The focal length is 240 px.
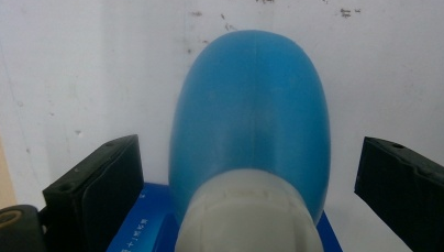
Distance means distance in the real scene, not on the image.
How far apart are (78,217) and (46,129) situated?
249 mm

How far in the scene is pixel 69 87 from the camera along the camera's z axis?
0.240 metres

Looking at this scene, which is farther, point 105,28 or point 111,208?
point 105,28

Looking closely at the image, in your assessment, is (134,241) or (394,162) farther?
(134,241)

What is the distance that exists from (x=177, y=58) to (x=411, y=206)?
20.0 centimetres

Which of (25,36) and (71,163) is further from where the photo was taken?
(71,163)

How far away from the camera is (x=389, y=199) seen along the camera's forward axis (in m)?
0.079

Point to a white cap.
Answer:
(250,217)

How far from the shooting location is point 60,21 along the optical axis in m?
0.220

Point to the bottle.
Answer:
[250,107]

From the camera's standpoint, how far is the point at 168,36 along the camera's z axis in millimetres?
217

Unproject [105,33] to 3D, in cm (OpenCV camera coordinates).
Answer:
(-10.7, -8.5, 22.0)

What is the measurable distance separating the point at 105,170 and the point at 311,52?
19.6 centimetres

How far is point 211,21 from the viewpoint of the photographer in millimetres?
210

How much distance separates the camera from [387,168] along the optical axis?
0.259ft

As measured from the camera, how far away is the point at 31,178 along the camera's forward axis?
28.2 centimetres

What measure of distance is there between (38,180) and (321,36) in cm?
34.3

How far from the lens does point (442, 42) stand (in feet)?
0.656

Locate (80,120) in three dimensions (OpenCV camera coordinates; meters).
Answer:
(-0.148, -0.006, 0.251)
